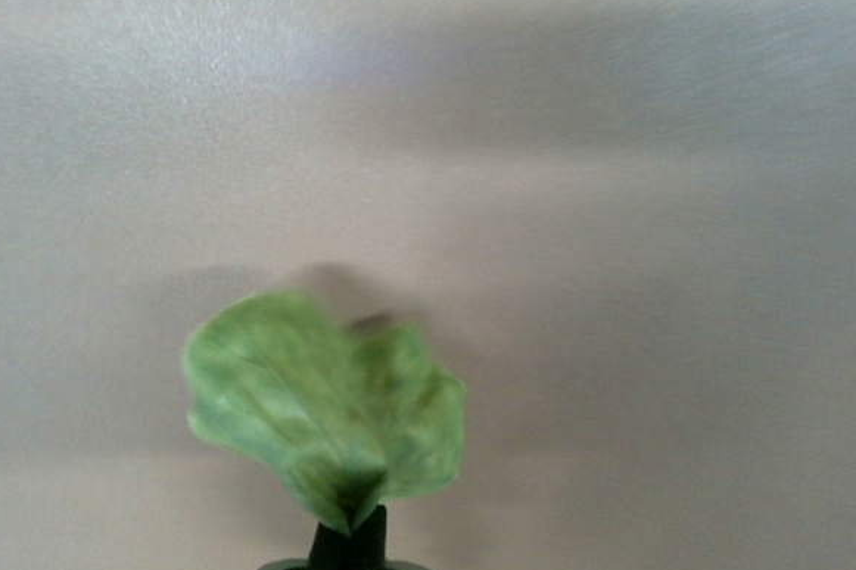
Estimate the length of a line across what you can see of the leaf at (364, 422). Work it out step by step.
Physical span ≈ 9.2 cm
Endpoints: (215, 317), (450, 483)
Span in pixels = sqrt((450 - 215)^2 + (483 - 317)^2) = 288 px
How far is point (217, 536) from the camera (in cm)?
22.6
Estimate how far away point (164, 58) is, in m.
0.151
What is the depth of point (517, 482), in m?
0.208
